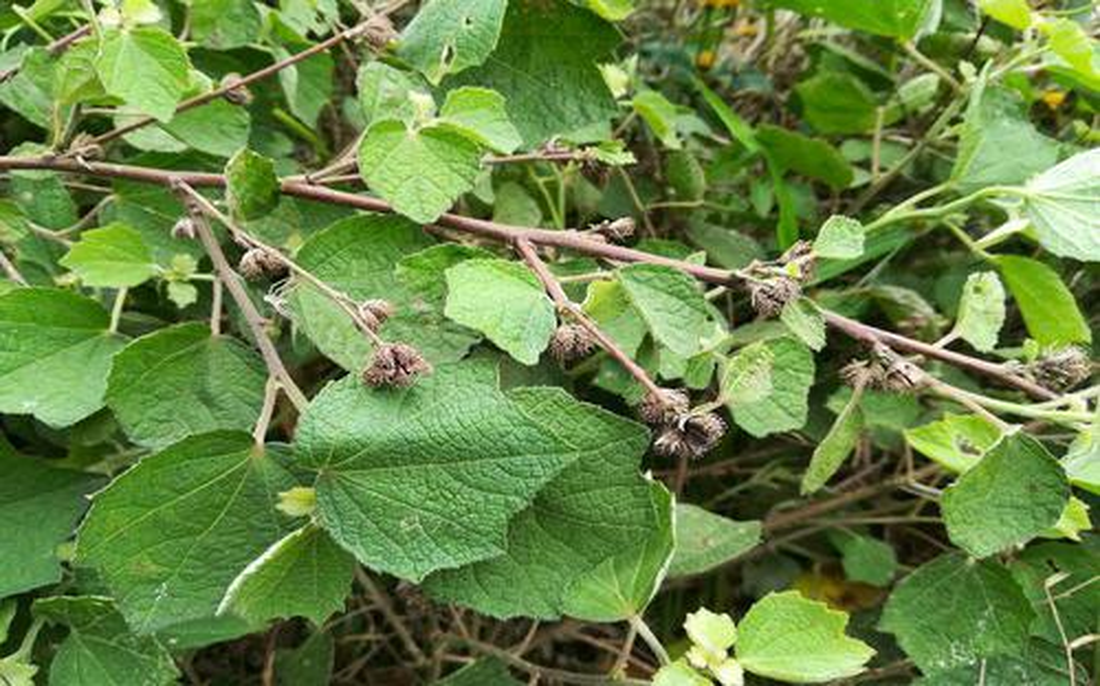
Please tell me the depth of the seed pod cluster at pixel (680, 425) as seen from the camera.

27.2 cm.

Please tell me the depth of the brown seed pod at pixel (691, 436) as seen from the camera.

27.4 cm.

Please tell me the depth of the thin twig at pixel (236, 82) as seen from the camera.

33.3 cm.

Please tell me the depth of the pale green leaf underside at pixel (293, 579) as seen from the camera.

28.3 cm.

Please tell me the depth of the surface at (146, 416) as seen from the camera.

30.0 cm.

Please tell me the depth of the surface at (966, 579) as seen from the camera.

35.6 cm.

